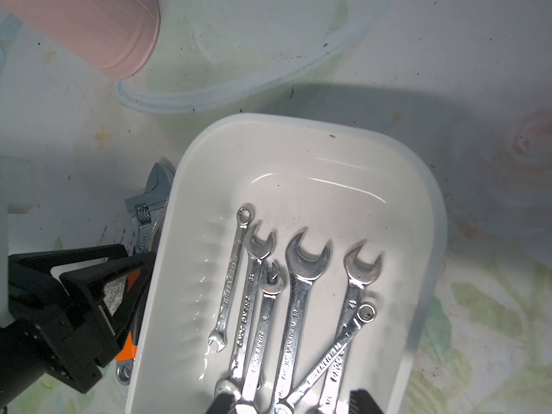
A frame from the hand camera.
1. Is the small wrench @ [271, 289] less than 9 centimetres away from the gripper tips or not?
no
